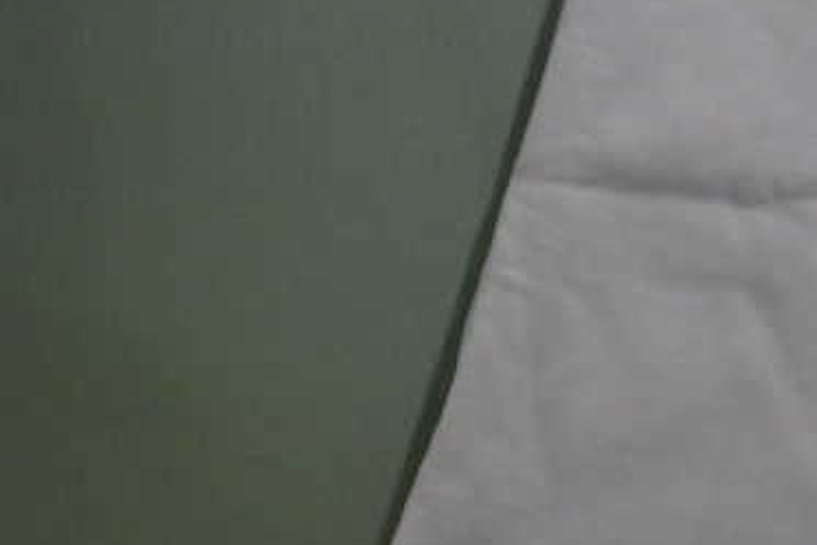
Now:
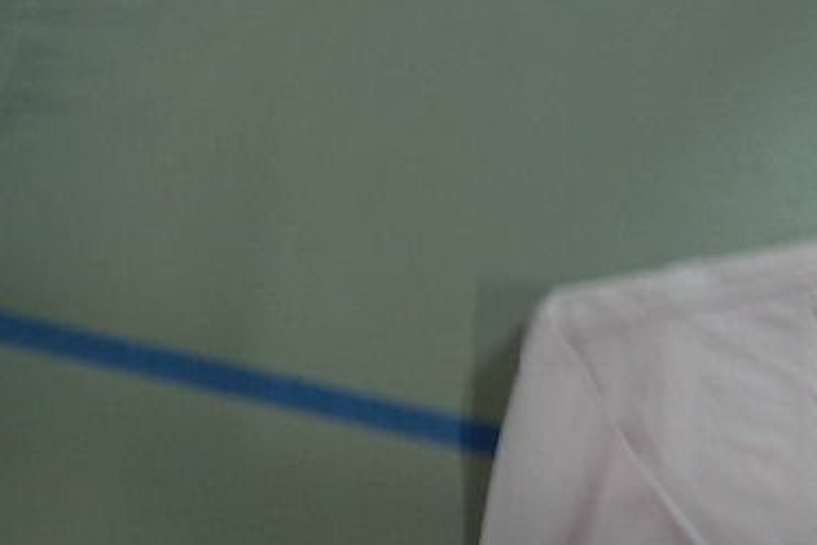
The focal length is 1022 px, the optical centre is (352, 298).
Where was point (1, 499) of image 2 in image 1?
out of view
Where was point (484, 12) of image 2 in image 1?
out of view
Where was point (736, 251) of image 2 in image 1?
out of view
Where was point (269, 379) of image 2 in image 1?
out of view
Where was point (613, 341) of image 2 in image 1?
out of view
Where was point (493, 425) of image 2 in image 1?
out of view
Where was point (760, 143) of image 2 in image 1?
out of view
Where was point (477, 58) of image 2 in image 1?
out of view
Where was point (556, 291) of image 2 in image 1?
out of view
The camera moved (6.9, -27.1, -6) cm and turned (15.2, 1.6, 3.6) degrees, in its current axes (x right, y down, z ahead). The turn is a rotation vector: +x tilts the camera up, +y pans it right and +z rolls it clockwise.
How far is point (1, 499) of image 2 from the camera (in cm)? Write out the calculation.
Match in image 1: out of view, so can't triangulate
Depth ~ 30.2 cm
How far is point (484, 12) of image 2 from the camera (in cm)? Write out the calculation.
Match in image 1: out of view, so can't triangulate
Depth ~ 36.5 cm
